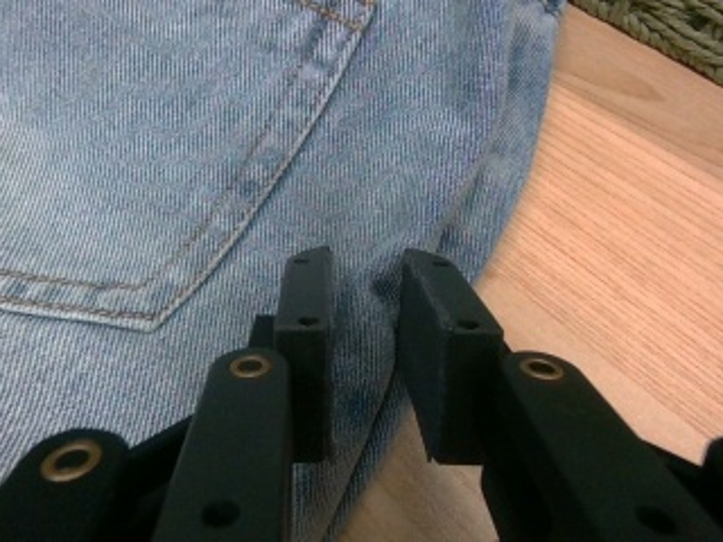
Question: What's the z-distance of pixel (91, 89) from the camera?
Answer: Approximately 13 centimetres.

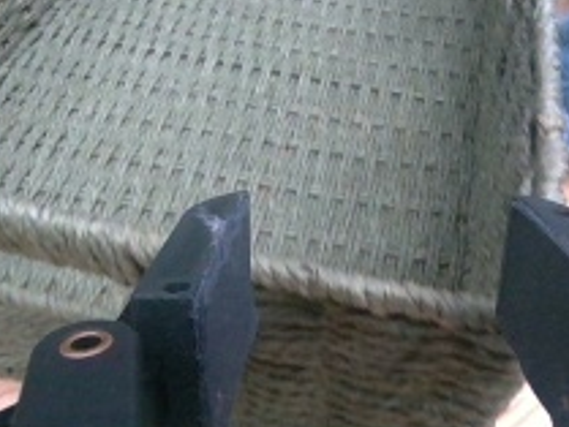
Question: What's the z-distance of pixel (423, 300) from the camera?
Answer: Approximately 11 centimetres.

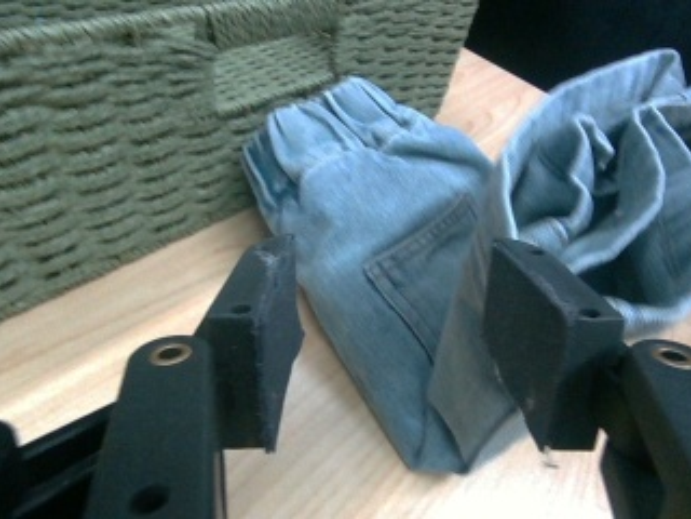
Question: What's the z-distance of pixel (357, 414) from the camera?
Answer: Approximately 22 centimetres.

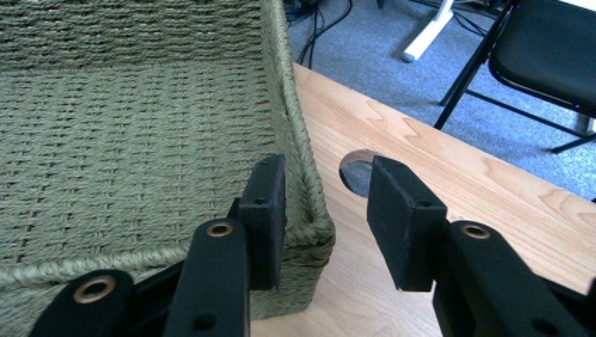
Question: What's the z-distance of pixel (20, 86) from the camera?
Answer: Approximately 29 centimetres.

